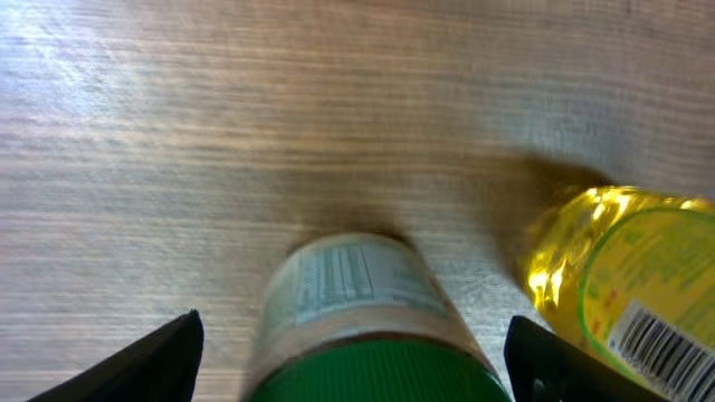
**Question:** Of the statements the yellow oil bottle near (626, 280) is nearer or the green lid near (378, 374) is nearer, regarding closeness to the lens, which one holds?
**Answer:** The green lid is nearer.

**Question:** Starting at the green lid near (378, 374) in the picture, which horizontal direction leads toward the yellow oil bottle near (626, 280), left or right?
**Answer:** Right.

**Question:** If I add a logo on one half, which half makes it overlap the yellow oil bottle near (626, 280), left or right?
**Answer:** Right.

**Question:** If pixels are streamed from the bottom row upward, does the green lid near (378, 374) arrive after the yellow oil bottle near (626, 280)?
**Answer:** No.

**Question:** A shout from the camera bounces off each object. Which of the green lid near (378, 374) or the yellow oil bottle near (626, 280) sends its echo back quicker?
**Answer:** The green lid.

